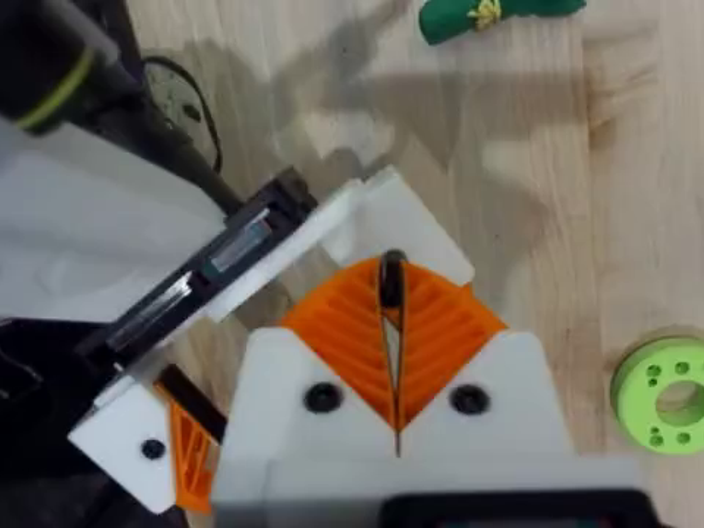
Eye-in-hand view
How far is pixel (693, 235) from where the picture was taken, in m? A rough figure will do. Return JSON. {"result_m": 0.36}
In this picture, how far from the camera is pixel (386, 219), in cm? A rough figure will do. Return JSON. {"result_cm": 20}
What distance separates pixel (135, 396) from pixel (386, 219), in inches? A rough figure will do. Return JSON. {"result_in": 5}
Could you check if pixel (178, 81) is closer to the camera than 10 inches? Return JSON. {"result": false}
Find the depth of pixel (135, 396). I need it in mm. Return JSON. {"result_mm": 223}
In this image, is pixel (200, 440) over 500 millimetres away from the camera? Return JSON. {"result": false}
